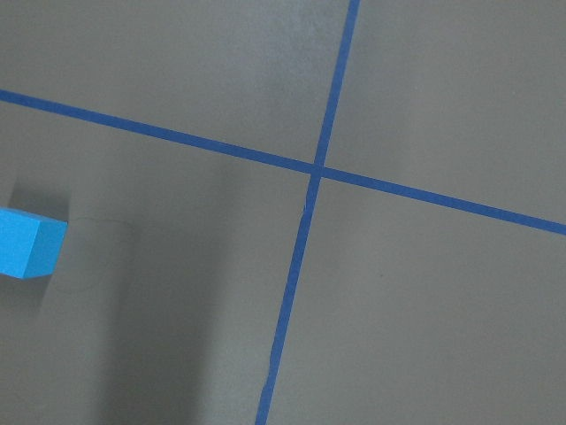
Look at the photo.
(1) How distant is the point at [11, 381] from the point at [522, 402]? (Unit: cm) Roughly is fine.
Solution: 46 cm
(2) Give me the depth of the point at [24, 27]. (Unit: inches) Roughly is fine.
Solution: 16 in
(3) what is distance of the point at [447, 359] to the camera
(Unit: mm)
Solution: 369 mm
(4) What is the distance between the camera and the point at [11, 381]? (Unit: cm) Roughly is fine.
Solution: 36 cm
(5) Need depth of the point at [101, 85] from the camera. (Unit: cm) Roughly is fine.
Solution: 39 cm
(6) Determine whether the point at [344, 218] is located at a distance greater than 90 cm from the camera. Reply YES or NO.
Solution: NO
